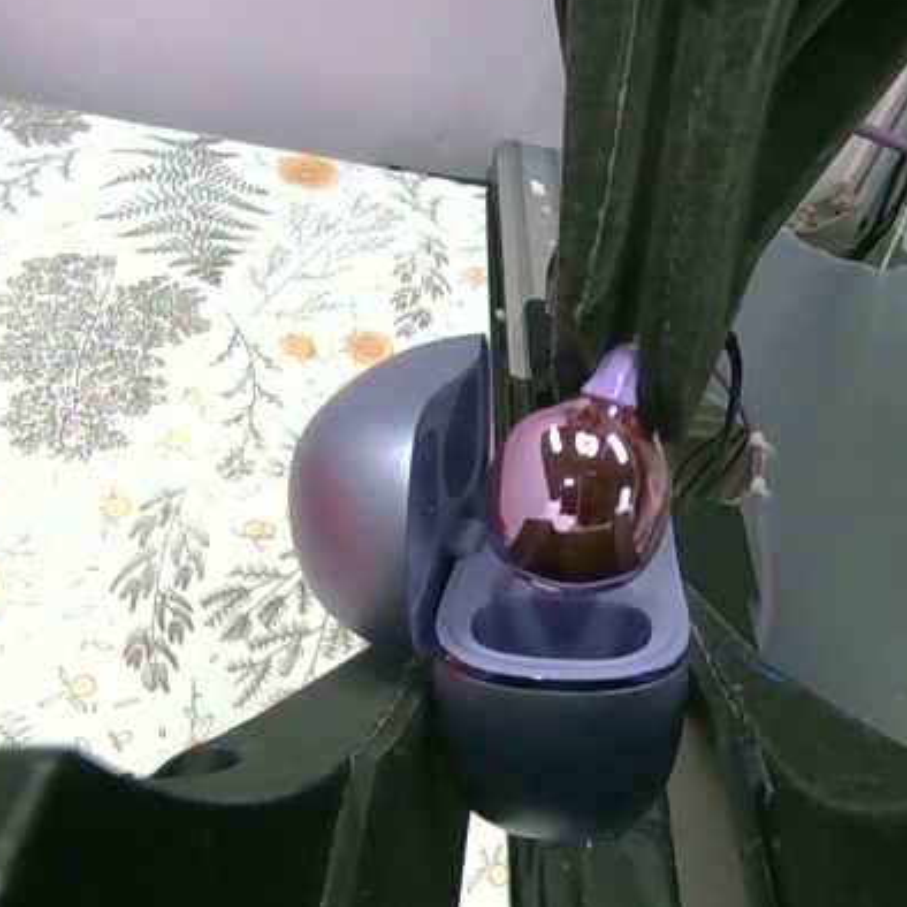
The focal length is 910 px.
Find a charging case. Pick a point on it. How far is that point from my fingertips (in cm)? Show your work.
Where the fingertips would meet: pixel (569, 596), depth ≈ 14.9 cm
Charging case: pixel (558, 687), depth ≈ 8.5 cm
Forward = object depth − fingertip depth = 8.5 − 14.9 = -6.4 cm
Right of the fingertips ≈ -0.1 cm
Down from the fingertips ≈ 0.1 cm
Distance = √(forward² + right² + down²) = √((-6.4)² + (-0.1)² + 0.1²) = 6.4 cm
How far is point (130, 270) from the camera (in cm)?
50.5
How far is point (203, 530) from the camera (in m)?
0.410
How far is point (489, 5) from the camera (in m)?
0.608
